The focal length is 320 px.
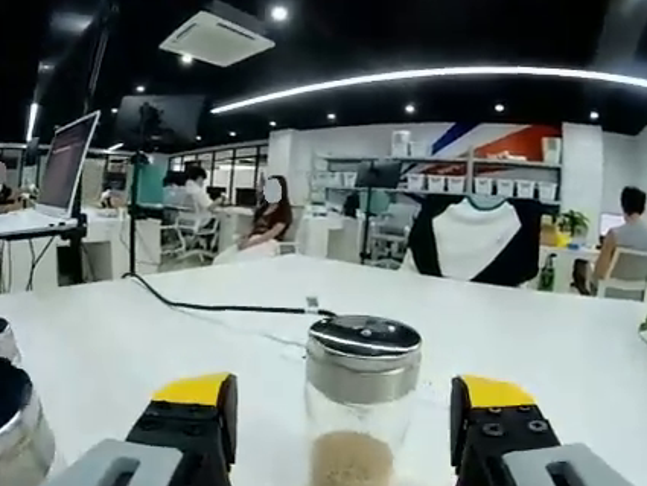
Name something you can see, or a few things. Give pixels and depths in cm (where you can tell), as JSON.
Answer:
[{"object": "upright seasoning bottle", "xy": [360, 422], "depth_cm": 12.4}, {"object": "cable", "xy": [221, 308]}]

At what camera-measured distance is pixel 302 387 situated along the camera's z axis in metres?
0.291

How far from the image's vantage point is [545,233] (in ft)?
6.926

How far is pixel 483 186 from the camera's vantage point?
4.119 meters

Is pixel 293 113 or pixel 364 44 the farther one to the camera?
pixel 293 113

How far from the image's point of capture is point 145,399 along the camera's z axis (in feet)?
0.754

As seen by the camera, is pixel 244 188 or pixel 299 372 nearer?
pixel 299 372

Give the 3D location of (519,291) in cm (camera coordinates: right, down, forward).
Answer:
(48.5, 12.5, 68.6)

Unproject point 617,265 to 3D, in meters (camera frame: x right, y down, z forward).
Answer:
(1.865, 0.165, 1.408)

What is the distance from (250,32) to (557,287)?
3352 millimetres

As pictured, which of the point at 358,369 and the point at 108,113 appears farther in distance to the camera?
the point at 108,113

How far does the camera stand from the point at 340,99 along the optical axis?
494.8 cm

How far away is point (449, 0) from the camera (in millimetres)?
2133

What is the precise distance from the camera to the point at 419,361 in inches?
5.19

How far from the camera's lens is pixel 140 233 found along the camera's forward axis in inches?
71.82

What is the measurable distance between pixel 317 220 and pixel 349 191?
7.029ft

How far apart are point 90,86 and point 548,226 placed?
283.7 cm

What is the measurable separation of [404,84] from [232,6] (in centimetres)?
285.7
